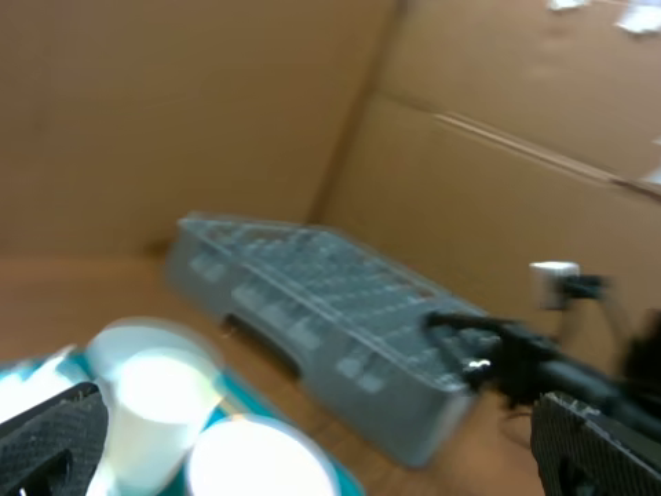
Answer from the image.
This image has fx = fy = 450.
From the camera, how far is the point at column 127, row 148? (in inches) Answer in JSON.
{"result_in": 25.8}

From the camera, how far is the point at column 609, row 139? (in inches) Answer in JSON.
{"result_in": 30.8}

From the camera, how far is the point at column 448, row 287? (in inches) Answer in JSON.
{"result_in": 37.5}

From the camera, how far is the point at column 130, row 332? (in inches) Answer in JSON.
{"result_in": 17.6}

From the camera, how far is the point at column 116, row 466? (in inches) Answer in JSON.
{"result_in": 12.7}

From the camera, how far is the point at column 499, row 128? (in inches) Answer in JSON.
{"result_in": 34.6}

